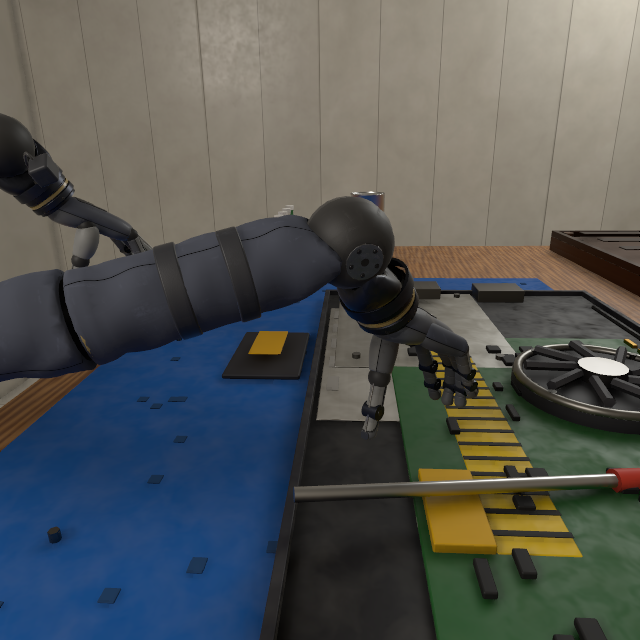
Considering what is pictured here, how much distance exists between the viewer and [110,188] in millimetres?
2778

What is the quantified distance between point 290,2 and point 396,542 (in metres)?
2.624

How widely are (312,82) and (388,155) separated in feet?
1.743

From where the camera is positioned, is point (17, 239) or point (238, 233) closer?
point (238, 233)

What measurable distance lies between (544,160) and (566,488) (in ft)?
8.036

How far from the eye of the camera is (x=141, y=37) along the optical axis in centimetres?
252.3

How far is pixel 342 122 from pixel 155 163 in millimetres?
1031

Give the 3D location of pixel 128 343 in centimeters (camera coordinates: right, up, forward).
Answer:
(-13.4, -1.6, 35.2)

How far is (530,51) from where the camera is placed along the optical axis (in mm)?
2437

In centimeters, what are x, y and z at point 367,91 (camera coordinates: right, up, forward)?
(24.1, 115.8, 253.9)

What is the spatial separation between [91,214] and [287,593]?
510 millimetres

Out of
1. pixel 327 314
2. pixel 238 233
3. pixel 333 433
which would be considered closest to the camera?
pixel 238 233

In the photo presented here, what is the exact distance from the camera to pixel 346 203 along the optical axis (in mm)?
378

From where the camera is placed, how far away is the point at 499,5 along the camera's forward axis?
2.383 meters

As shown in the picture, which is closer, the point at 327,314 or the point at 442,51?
the point at 327,314

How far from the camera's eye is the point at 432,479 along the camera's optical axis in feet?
1.866

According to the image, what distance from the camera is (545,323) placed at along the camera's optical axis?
1113 millimetres

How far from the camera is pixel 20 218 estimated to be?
259.0 centimetres

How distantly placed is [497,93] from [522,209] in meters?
0.601

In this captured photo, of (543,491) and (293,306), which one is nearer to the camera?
(543,491)

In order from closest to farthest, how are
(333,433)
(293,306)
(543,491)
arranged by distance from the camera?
1. (543,491)
2. (333,433)
3. (293,306)

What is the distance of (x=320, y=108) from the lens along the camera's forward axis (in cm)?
257.9

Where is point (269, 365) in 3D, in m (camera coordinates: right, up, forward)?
(-0.093, -0.084, 0.923)
